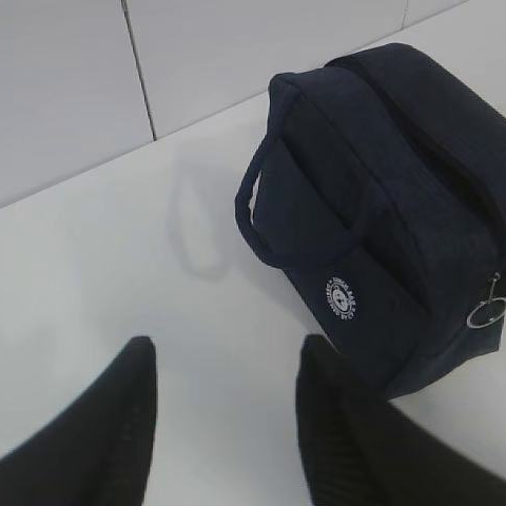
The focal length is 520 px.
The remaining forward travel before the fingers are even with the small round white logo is 9.3 inches.
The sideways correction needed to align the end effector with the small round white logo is 3.4 inches right.
